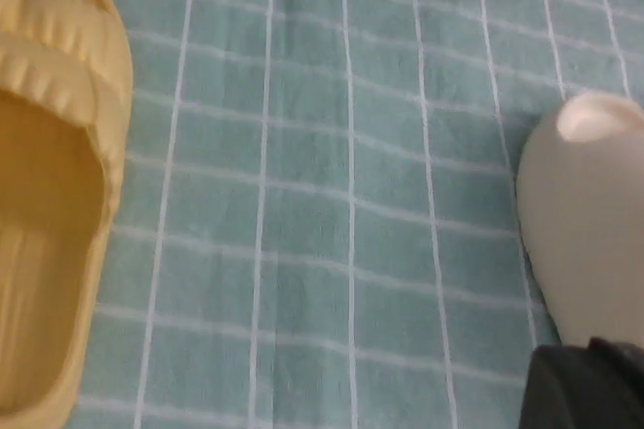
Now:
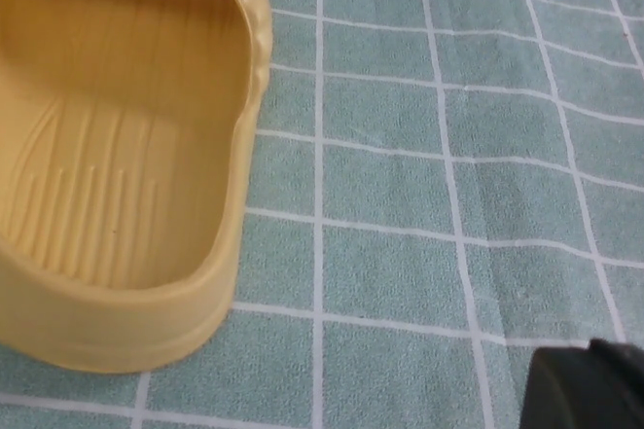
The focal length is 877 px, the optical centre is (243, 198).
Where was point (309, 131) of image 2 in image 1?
[154, 227]
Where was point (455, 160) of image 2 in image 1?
[263, 257]
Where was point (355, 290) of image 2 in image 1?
[170, 383]
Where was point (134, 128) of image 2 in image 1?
[11, 239]
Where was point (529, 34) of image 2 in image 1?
[343, 127]
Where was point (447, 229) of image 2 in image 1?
[248, 324]
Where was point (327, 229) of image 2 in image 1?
[155, 327]
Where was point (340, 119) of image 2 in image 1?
[180, 214]
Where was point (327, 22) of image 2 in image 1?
[182, 109]
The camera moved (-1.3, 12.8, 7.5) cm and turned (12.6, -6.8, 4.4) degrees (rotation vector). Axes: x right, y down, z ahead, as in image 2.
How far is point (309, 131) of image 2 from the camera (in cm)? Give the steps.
In image 1: (154, 227)
Lens distortion: small
With the camera's turn undone = (154, 227) rotated by (-12.6, 6.8, -4.4) degrees = (268, 427)
Disparity in y = 427 - 131 = 296 px
Pixels from centre = 427 - 198 = 229 px
Depth = (focal length * move down - pixels from centre * move ahead) / disparity = (877 * 12.8 - 229 * 7.5) / 296 = (11225.6 - 1717.5) / 296 = 9508.1 / 296 = 32.1 cm
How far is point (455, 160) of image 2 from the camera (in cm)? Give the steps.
In image 1: (263, 257)
Lens distortion: small
With the camera's turn undone = (263, 257) rotated by (-12.6, 6.8, -4.4) degrees = (384, 453)
Disparity in y = 453 - 160 = 293 px
Pixels from centre = 453 - 198 = 255 px
Depth = (focal length * move down - pixels from centre * move ahead) / disparity = (877 * 12.8 - 255 * 7.5) / 293 = (11225.6 - 1912.5) / 293 = 9313.1 / 293 = 31.8 cm
